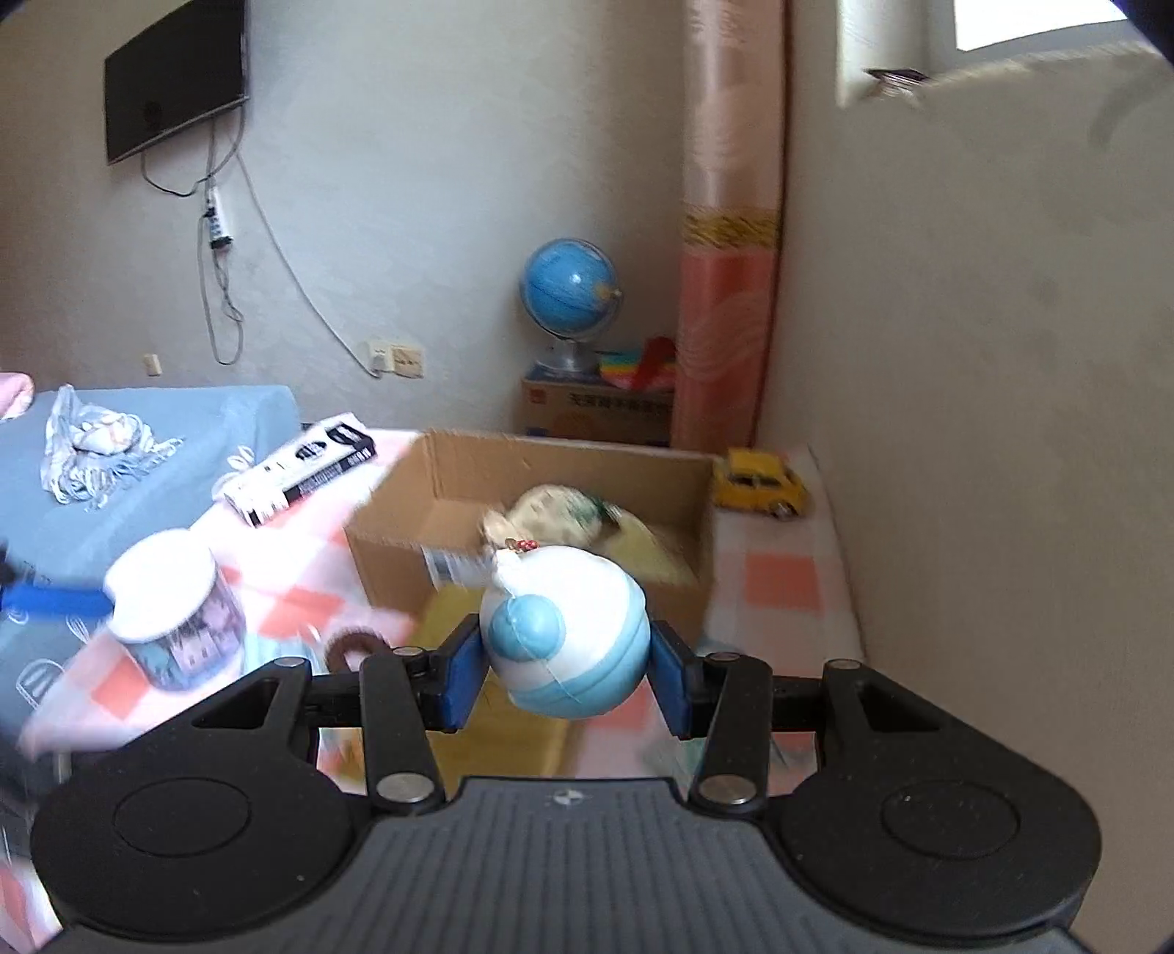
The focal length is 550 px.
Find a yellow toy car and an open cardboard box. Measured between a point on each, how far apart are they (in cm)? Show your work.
Yellow toy car: at (764, 481), depth ~ 42.8 cm
Open cardboard box: at (529, 470), depth ~ 41.9 cm
Difference in the image plane ~ 19.0 cm
Depth difference = 42.8 - 41.9 = 0.9 cm
Distance = sqrt(difference in the image plane**2 + depth difference**2) = sqrt(19.0**2 + 0.9**2) = 19.0 cm
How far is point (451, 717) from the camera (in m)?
0.095
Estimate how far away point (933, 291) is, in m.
0.256
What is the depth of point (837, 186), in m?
0.433
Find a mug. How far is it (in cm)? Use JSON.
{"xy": [173, 610], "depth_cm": 27.1}
